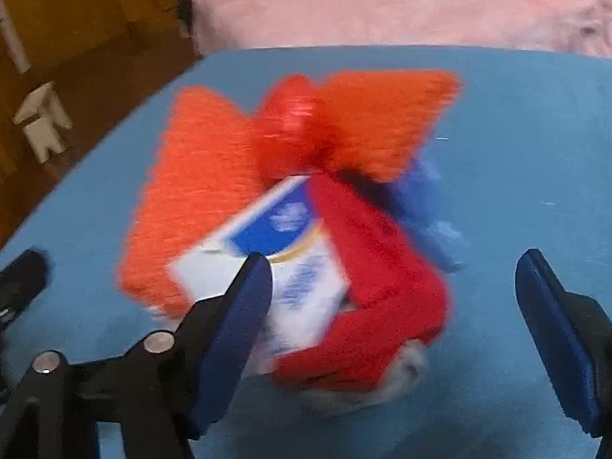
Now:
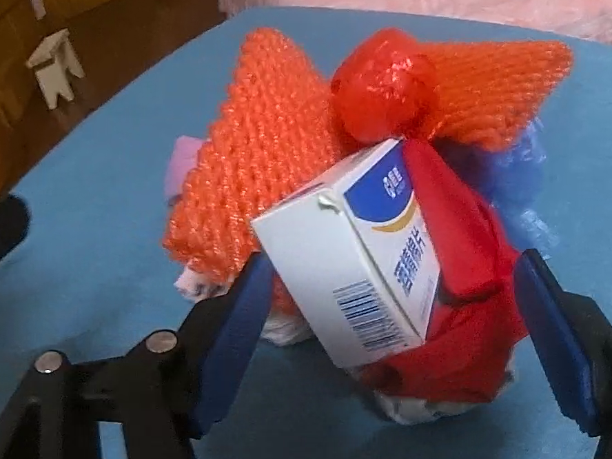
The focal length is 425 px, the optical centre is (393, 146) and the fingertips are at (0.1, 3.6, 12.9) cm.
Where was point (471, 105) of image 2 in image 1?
[362, 139]
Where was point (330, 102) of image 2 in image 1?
[253, 145]
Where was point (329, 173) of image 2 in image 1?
[240, 213]
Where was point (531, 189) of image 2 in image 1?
[432, 206]
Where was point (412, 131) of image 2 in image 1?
[316, 166]
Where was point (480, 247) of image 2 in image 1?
[383, 262]
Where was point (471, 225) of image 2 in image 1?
[372, 244]
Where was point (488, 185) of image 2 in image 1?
[394, 205]
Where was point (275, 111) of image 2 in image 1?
[202, 161]
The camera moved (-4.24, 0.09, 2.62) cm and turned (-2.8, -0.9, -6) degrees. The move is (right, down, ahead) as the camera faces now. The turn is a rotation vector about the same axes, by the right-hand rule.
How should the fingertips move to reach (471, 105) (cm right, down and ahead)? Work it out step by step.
Same point in image 1: (362, 139)
Lens distortion: small
With the camera's turn undone = (362, 139) rotated by (2.8, 0.9, 6) degrees = (371, 115)
Parallax in x = 371 - 471 = -100 px
Pixels from centre = 371 - 393 = -22 px
Depth = (focal length * move right - pixels from centre * move ahead) / parallax = (425 * (-4.24) - (-22) * 2.62) / (-100) = (-1802 - (-57.64)) / (-100) = -1744.36 / (-100) = 17.4 cm
Right of the camera = (x - centre x) * depth / focal length = (471 - 393) * 17.4 / 425 = 3.2 cm
Down from the camera = (y - centre y) * depth / focal length = (105 - 146) * 17.4 / 425 = -1.7 cm
Offset = (right, down, depth) - fingertips = (3.2, -1.7, 17.4) - (0.1, 3.6, 12.9) = (3.1, -5.3, 4.5) cm
Between the fingers? no
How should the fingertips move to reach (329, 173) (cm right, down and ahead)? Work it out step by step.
Same point in image 1: (240, 213)
Lens distortion: too large to triangulate
Depth ≈ 14.6 cm
Right of the camera = (x - centre x) * depth / focal length = (329 - 393) * 14.6 / 425 = -2.2 cm
Down from the camera = (y - centre y) * depth / focal length = (173 - 146) * 14.6 / 425 = 0.9 cm
Offset = (right, down, depth) - fingertips = (-2.2, 0.9, 14.6) - (0.1, 3.6, 12.9) = (-2.3, -2.7, 1.7) cm
Between the fingers? no
